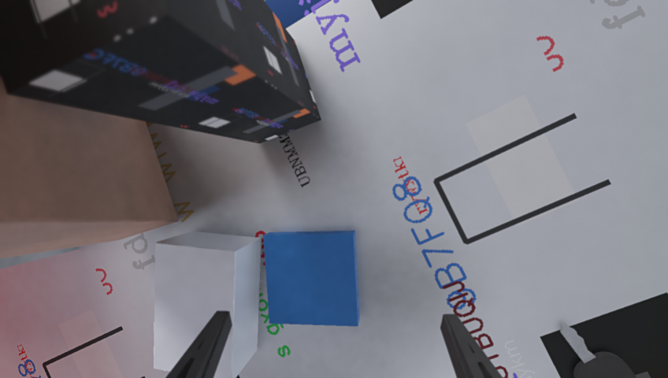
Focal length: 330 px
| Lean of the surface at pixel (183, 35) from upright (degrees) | 0 degrees |
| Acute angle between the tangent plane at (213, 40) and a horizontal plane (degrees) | 90 degrees |
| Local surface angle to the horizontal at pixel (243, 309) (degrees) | 90 degrees |
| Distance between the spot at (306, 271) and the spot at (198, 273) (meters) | 0.053 m |
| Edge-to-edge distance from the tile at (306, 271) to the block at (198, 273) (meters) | 0.005 m |
